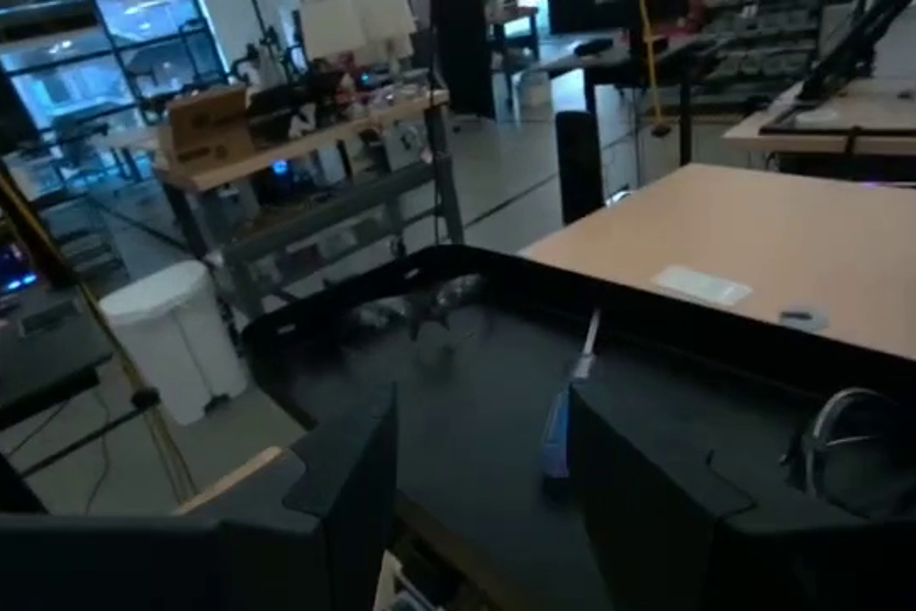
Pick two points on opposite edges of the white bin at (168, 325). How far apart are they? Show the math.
True size: about 58.0 cm
Edge pixels: (148, 277), (213, 397)
Size in pixels = sqrt((213 - 148)^2 + (397 - 277)^2) = 136 px
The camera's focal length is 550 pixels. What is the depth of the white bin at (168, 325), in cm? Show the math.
Distance = focal length * true size / size in pixels = 550 * 58.0 / 136 = 234.6 cm
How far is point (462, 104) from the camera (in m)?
5.035
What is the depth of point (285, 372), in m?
0.419
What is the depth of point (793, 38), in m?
4.258
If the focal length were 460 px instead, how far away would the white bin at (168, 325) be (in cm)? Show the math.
Distance = focal length * true size / size in pixels = 460 * 58.0 / 136 = 196.2 cm
